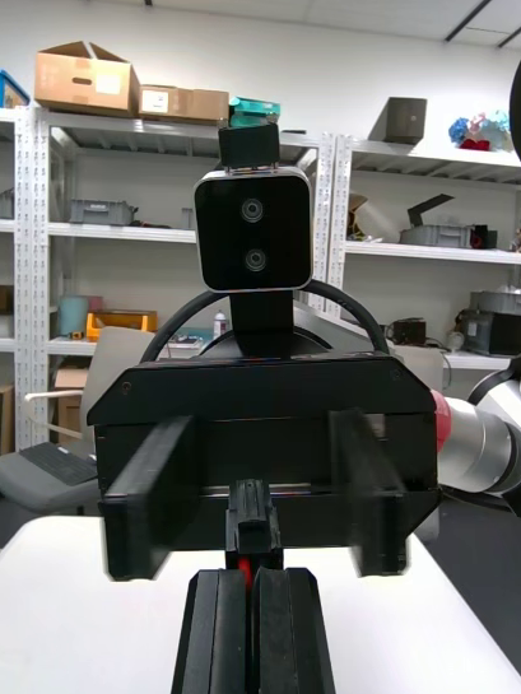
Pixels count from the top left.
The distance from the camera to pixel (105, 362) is 2064 millimeters.
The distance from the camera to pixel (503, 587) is 2010 millimeters.
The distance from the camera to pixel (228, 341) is 222 millimeters.
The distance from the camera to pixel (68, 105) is 2344 millimeters.
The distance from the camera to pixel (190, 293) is 3047 millimeters.
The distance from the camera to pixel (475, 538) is 2436 millimeters.
